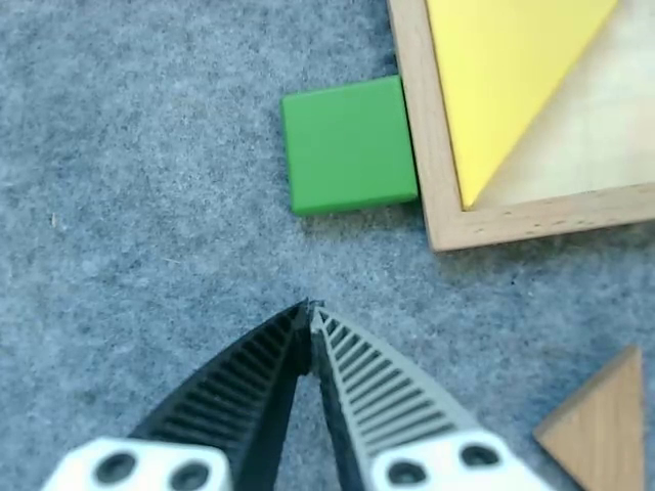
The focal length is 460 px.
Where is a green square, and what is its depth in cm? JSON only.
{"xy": [348, 143], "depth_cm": 12.4}
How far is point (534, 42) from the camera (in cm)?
12.0
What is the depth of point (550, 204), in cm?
11.7
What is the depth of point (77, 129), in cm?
14.5
